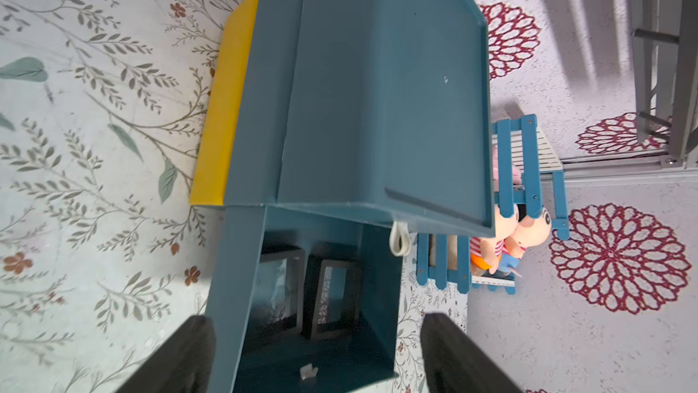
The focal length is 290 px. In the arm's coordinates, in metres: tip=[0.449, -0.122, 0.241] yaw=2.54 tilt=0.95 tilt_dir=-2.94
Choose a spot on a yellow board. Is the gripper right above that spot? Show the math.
Yellow board: at (230, 75)
Going straight down, the gripper lands at: (325, 328)
Gap right in the picture ≈ 0.050 m (measured parallel to the ground, though from here the point appears left of the landing spot)
Gap up in the picture ≈ 0.155 m
Picture right, in the arm's axes = (cos(yaw), sin(yaw)) = (cos(2.54), sin(2.54)) = (-0.824, 0.566)
Picture up, in the arm's axes = (-sin(yaw), cos(yaw)) = (-0.566, -0.824)
Move = gap right * picture right + gap up * picture up = 0.050 * (-0.824, 0.566) + 0.155 * (-0.566, -0.824) = (-0.129, -0.099) m
Target = tip + move = (0.449, -0.122) + (-0.129, -0.099) = (0.320, -0.221) m
Length of the move = sqrt((-0.129)^2 + (-0.099)^2) = 0.163 m
Lined up (within 0.02 m)? 0.163 >= 0.02, so no
